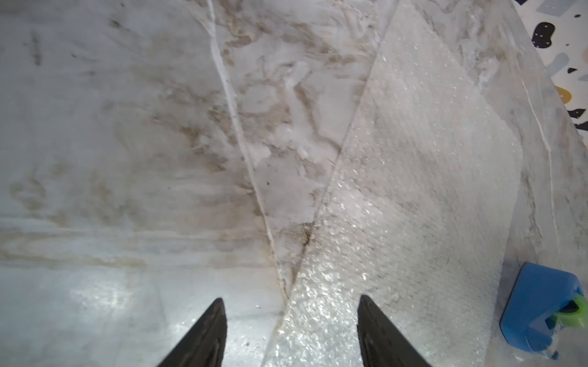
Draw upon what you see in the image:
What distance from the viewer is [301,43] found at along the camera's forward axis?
17.7 centimetres

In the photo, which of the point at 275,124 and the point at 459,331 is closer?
the point at 275,124

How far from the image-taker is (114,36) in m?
0.126

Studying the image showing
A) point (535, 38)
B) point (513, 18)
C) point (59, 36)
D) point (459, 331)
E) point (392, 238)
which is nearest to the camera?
point (59, 36)

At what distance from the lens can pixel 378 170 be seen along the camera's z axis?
0.685 ft

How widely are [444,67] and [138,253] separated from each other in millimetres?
361

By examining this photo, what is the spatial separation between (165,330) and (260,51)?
0.199 m

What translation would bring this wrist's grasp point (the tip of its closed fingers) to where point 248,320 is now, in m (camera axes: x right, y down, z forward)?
(-0.032, 0.041, 0.060)

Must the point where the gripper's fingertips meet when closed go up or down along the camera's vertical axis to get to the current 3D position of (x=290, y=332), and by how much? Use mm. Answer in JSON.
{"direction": "down", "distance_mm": 58}

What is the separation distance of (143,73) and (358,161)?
179mm

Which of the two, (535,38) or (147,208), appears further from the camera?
(535,38)

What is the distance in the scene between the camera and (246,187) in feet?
0.513

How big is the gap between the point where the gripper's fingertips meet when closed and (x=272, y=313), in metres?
0.080

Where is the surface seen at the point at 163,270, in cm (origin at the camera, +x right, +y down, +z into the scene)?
(-8.3, 4.9, 13.4)

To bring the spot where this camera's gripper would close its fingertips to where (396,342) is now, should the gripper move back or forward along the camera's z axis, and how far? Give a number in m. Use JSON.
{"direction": "back", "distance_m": 0.028}

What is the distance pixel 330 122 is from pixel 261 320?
165 mm

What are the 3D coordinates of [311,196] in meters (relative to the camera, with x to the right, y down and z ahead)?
(0.018, 0.005, 0.179)

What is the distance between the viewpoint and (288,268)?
169 millimetres

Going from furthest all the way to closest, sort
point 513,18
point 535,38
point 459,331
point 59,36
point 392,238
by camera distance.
point 535,38, point 513,18, point 459,331, point 392,238, point 59,36

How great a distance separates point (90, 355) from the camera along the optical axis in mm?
119

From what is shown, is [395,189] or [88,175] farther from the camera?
[395,189]

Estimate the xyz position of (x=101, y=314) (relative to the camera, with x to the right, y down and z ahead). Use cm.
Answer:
(-11.2, 6.9, 12.2)

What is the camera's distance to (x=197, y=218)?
14.3cm

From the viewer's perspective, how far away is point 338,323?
187mm

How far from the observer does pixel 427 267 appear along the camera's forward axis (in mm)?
237

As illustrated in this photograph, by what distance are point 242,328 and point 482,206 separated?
337 millimetres

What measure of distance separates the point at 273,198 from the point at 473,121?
0.980ft
